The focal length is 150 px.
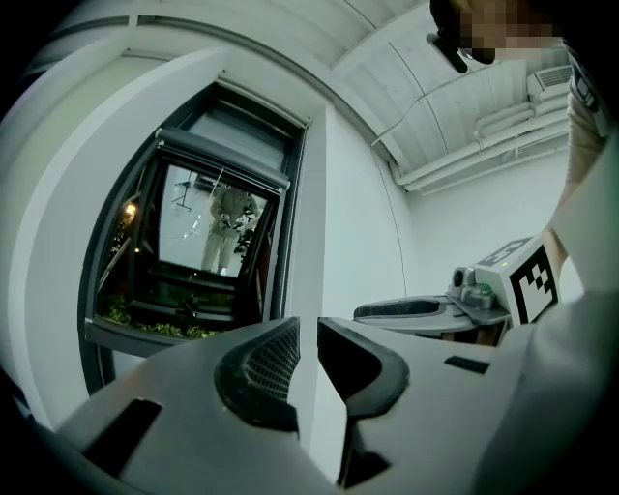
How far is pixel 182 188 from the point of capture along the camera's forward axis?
729 millimetres

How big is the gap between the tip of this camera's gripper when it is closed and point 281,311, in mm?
507

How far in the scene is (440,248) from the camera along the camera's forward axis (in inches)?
49.73

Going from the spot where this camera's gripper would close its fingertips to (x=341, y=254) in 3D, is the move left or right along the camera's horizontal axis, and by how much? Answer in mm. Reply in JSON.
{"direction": "right", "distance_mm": 100}

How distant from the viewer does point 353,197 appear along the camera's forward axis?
673mm

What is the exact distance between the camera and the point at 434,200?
1384mm

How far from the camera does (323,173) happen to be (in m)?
0.60

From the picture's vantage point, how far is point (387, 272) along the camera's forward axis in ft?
2.42

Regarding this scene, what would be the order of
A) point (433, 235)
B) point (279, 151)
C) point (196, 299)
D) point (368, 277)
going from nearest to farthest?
point (368, 277) → point (196, 299) → point (279, 151) → point (433, 235)

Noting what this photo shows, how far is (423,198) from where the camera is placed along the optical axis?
1503 mm

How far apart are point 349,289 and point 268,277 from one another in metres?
0.34

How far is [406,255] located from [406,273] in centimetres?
15.7

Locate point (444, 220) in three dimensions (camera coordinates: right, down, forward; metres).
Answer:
(1.468, -0.298, 1.279)

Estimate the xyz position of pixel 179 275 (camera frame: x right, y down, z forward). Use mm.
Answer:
(-928, 192, 808)

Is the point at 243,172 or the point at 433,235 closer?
the point at 243,172

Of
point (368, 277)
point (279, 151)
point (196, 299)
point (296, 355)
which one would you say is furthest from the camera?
point (279, 151)

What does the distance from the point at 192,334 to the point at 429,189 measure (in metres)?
2.52

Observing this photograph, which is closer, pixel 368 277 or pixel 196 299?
pixel 368 277

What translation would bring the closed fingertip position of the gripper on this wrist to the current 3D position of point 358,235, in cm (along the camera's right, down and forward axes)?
(19.4, -10.7, 50.8)

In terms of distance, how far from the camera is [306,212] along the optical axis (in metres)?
0.63

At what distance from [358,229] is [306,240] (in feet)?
0.79

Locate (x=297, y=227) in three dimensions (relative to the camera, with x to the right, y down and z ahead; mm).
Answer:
(-66, -91, 654)

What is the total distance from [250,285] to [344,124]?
4.561ft

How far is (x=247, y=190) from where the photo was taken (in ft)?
2.38

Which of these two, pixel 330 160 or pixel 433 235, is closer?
pixel 330 160

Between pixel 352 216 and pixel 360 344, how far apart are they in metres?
0.61

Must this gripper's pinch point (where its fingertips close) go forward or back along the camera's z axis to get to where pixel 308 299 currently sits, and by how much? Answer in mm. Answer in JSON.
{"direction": "forward", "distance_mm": 372}
